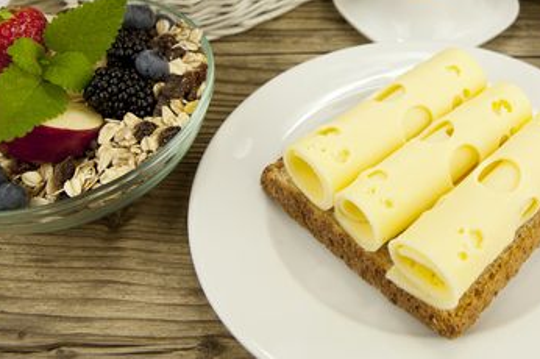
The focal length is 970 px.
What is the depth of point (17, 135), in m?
0.378
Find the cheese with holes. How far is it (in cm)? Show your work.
Position in the image: (381, 125)
Opposite edges: (295, 183), (475, 61)
Apparent size = sqrt((475 - 295)**2 + (183 - 61)**2) = 217 px
Real size ~ 9.1 cm
Depth = focal length * real size / apparent size = 970 * 9.1 / 217 = 40.7 cm
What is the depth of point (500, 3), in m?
0.535
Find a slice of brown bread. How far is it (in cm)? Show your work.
Position in the image: (384, 261)
Opposite edges: (269, 195), (525, 261)
Apparent size = sqrt((525 - 269)**2 + (261 - 195)**2) = 264 px
Real size ~ 10.7 cm
Depth = focal length * real size / apparent size = 970 * 10.7 / 264 = 39.3 cm
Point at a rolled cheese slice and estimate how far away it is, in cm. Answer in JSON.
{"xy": [486, 209], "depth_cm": 37.5}
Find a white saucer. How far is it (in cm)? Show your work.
Position in the image: (426, 8)
Opposite edges: (334, 3), (517, 13)
Apparent size = sqrt((517 - 334)**2 + (13 - 3)**2) = 183 px
Real size ~ 9.8 cm
Depth = focal length * real size / apparent size = 970 * 9.8 / 183 = 51.9 cm
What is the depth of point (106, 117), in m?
0.409
